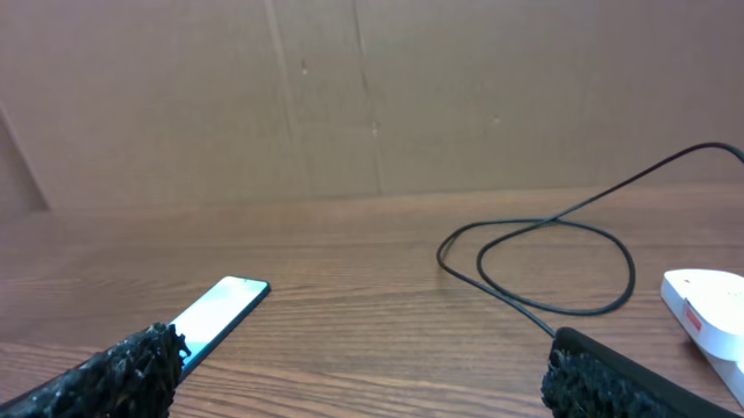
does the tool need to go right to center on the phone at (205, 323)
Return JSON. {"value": false}
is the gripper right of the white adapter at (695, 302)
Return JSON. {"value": false}
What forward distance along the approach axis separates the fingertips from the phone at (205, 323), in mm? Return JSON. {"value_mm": 240}
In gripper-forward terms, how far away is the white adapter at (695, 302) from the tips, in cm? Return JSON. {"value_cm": 15}
